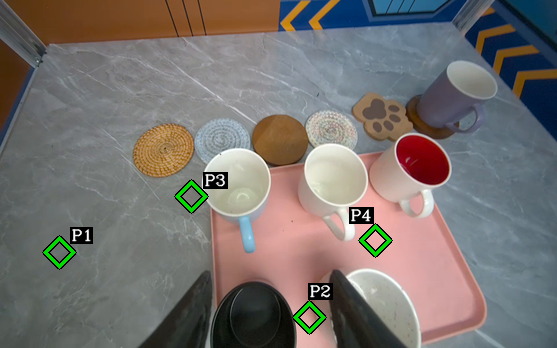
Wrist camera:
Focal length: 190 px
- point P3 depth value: 0.334 meters.
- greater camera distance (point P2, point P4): Point P4.
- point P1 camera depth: 0.289 meters.
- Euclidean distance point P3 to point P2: 0.250 meters.
